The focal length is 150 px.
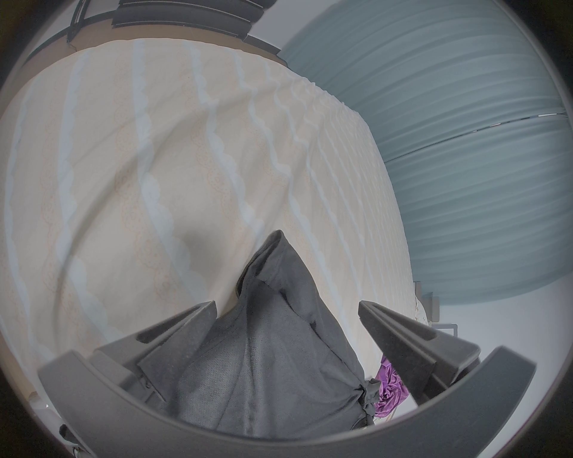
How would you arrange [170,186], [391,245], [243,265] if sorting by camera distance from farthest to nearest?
[391,245] > [243,265] > [170,186]

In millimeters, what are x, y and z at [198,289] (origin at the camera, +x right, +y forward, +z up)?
(-68, 107, -47)

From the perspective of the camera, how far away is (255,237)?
0.149 metres

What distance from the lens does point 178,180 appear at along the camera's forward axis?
0.110 meters

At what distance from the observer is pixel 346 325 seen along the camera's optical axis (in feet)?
0.777

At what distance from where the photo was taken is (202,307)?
7.7 centimetres

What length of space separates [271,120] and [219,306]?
0.788 ft

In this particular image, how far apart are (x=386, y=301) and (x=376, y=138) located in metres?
1.275

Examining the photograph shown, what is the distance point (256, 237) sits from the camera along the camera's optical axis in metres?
0.151

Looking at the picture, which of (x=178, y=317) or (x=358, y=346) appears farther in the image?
(x=358, y=346)

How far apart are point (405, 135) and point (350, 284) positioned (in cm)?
135.4

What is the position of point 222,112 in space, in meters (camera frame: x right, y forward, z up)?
(-0.072, 0.144, 0.133)

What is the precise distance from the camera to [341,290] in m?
0.241

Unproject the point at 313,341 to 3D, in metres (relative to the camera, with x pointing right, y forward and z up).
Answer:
(0.036, 0.169, -0.144)

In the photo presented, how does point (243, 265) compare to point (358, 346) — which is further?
point (358, 346)

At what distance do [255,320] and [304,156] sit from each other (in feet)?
0.771

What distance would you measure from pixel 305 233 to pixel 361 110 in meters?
1.466

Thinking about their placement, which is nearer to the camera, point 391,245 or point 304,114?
point 304,114

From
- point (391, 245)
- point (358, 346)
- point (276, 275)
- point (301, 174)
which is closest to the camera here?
point (276, 275)

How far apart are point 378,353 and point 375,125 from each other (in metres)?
1.497

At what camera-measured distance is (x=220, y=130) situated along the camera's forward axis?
141mm

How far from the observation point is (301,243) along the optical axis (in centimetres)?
19.4

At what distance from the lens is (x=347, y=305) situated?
0.247 m
